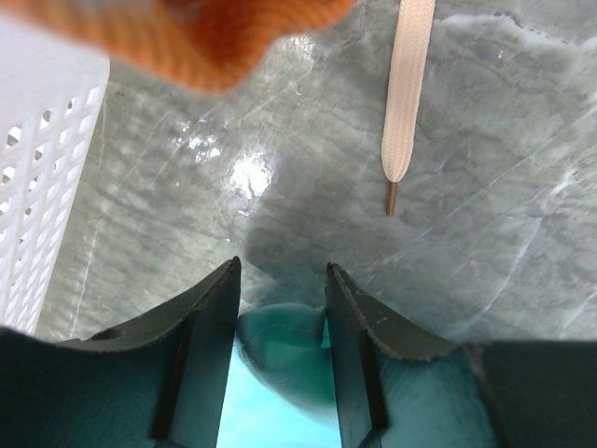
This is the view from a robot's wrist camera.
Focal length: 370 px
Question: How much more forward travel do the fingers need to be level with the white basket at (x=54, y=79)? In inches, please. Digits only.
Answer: 0.3

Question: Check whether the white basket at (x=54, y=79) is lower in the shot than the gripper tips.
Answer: no

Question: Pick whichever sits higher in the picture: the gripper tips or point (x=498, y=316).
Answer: the gripper tips

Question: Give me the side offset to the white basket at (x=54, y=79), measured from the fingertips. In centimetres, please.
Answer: left 5.9

